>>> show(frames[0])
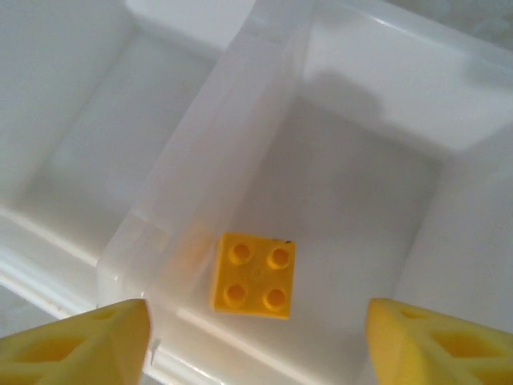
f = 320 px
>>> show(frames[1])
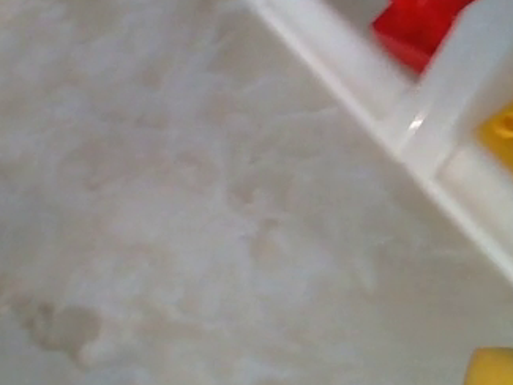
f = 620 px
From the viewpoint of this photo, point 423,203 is 27.9 centimetres away.
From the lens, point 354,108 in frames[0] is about 18.3 centimetres away.
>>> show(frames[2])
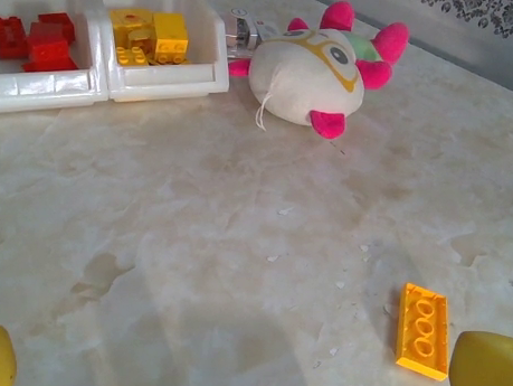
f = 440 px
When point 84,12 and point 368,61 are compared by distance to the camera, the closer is point 84,12.
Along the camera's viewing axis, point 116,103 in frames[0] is 20.4 centimetres out.
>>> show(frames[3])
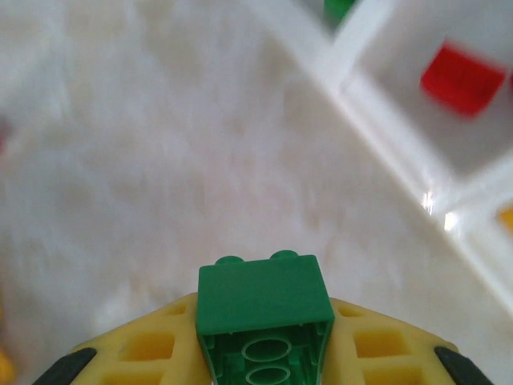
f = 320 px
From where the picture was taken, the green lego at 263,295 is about 7.5 centimetres away.
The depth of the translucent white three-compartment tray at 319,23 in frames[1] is 27.9 centimetres.
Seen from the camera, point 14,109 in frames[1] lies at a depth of 37.4 centimetres.
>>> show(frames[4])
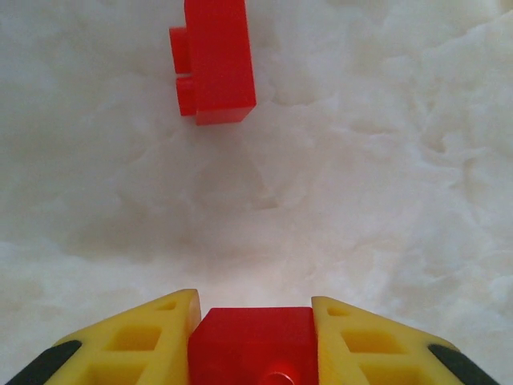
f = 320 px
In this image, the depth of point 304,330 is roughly 7.7 centimetres.
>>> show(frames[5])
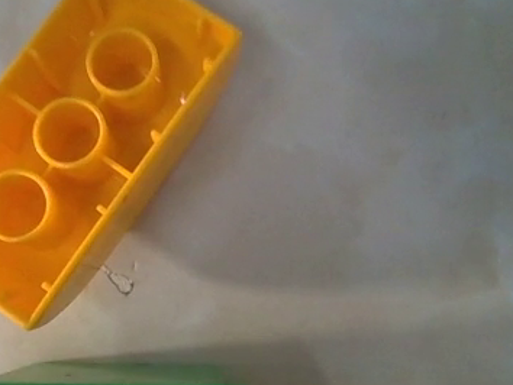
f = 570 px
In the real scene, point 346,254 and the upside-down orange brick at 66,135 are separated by 6.1 centimetres, point to point.
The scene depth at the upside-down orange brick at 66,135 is 10.2 centimetres.
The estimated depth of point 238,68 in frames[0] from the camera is 12.2 centimetres.
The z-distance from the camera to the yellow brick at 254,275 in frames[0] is 13.8 centimetres.
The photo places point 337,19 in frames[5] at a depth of 13.0 centimetres.
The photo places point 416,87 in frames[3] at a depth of 24.3 centimetres.
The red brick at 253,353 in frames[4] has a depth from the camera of 7.5 centimetres.
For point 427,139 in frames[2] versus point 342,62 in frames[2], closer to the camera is point 342,62 in frames[2].
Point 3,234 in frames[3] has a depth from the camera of 26.3 centimetres.
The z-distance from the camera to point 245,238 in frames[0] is 14.3 centimetres.
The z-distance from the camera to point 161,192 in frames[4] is 12.7 centimetres.
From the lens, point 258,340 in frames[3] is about 7.4 centimetres away.
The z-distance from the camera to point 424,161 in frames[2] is 47.4 centimetres.
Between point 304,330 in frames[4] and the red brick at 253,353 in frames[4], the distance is 1.4 centimetres.
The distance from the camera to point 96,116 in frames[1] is 35.2 centimetres.
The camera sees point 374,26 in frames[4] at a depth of 14.0 centimetres.
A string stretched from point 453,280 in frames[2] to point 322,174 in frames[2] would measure 14.4 centimetres.
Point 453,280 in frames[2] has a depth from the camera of 36.7 centimetres.
